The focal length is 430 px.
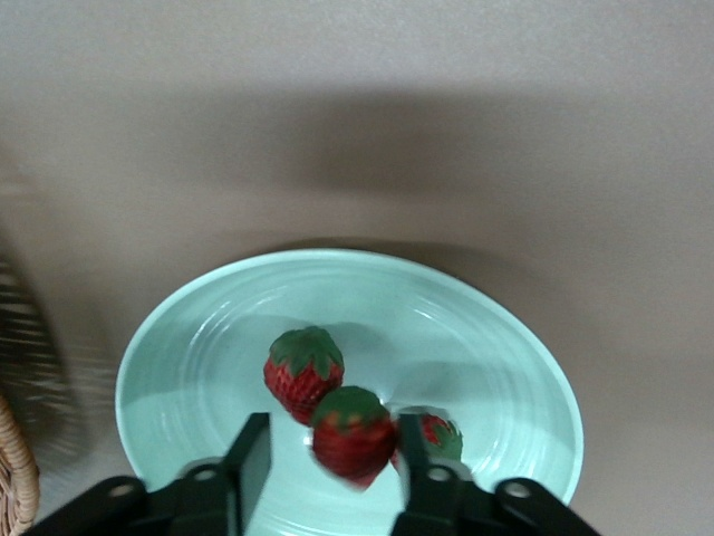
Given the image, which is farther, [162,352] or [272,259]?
[162,352]

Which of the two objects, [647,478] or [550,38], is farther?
[647,478]

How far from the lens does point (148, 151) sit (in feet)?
0.525

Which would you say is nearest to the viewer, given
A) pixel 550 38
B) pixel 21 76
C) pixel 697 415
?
pixel 550 38

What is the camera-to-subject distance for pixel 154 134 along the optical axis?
15.7 centimetres

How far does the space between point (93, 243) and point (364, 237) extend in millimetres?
115

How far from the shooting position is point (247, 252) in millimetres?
175

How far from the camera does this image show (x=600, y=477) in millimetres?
209

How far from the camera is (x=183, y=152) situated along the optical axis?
159mm

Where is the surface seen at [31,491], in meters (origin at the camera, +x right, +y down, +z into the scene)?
(-0.157, 0.105, 0.205)

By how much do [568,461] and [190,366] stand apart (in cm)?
16.6

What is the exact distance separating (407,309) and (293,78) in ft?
0.309

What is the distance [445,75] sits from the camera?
0.138 metres

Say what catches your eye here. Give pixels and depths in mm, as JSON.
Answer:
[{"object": "pale green plate", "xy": [200, 335], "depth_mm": 185}]

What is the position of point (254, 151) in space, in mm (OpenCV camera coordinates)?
(-38, -44, 156)

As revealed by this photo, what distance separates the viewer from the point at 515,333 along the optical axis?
15.1cm

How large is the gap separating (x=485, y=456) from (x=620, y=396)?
65 millimetres

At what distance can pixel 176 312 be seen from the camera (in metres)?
0.166
